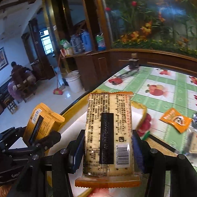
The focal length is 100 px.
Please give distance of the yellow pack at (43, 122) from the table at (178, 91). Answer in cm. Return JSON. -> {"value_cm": 44.8}
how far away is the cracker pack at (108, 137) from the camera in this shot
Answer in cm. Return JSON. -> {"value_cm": 10.1}
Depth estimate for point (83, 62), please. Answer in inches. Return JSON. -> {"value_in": 60.3}
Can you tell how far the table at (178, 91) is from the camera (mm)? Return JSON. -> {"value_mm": 309}
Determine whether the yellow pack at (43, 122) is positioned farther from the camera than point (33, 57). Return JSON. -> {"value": false}
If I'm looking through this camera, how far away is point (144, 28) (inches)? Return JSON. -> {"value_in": 34.2}
